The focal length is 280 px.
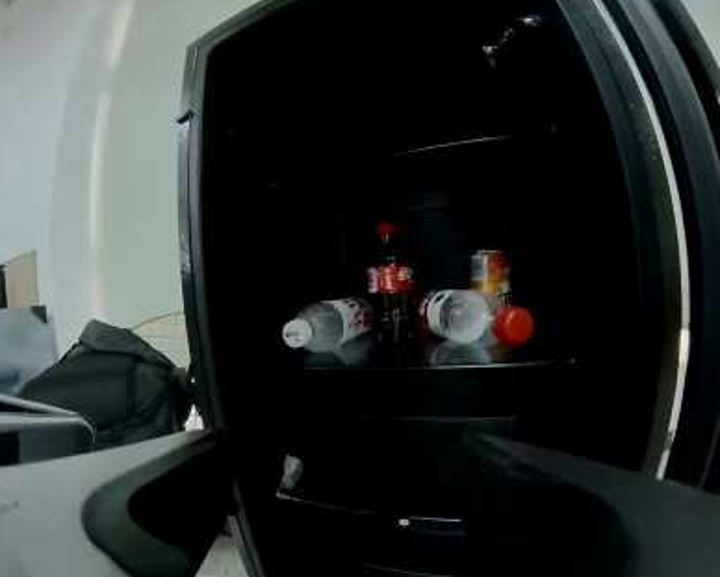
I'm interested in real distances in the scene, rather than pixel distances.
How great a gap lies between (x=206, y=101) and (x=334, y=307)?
0.283 metres

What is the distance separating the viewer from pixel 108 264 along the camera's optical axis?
822mm

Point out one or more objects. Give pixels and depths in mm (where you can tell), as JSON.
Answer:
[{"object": "black fridge", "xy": [405, 206], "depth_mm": 482}, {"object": "glass fridge door", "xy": [715, 214]}, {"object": "red cap", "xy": [511, 325], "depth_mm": 224}, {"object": "dark soda bottle", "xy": [390, 288], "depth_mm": 357}, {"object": "can", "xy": [492, 277], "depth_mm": 381}]

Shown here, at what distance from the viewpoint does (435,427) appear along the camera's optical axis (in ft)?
1.349

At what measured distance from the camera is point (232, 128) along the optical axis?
0.265 m

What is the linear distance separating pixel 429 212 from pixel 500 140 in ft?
0.736

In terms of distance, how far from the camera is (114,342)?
532mm

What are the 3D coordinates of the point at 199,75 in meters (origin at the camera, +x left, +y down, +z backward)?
(0.168, -0.233, -0.231)

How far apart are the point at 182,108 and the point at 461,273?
1.444 feet

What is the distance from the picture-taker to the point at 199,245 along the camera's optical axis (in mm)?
231

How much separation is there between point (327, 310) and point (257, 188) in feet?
0.563

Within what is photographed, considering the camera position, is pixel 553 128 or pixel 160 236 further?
pixel 160 236

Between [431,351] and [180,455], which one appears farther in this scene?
[431,351]

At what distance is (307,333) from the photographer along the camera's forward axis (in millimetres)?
305

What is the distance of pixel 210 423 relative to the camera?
23.4 centimetres

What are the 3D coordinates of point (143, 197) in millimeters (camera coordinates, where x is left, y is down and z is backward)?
(765, -333, -812)

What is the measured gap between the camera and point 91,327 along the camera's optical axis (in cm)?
56.6

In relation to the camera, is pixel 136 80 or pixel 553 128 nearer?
pixel 553 128
